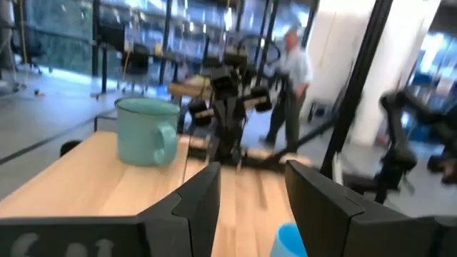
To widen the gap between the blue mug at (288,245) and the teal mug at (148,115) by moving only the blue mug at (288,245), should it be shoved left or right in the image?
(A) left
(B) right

(B) right

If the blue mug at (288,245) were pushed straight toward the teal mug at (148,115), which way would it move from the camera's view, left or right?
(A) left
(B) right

(A) left

